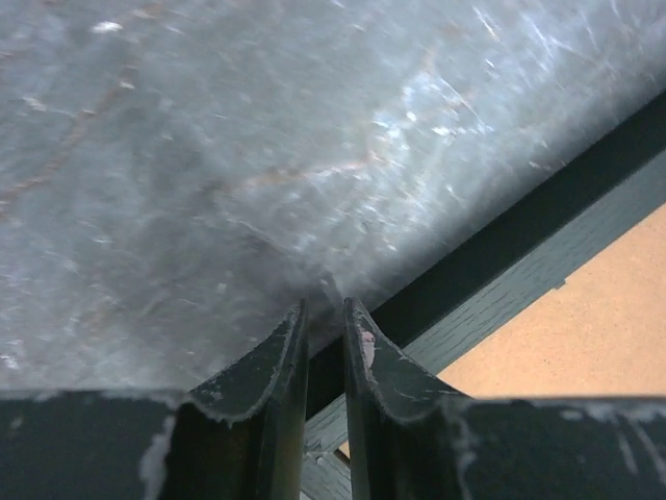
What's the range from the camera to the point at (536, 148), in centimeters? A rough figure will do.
Roughly 15 centimeters.

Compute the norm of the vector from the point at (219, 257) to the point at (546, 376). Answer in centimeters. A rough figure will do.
Roughly 15 centimeters.

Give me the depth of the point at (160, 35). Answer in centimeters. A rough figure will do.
Roughly 12 centimeters.

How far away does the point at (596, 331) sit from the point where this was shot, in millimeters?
Roughly 189 millimeters.

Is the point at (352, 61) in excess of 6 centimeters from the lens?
Yes.

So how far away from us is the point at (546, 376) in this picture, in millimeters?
Roughly 191 millimeters.

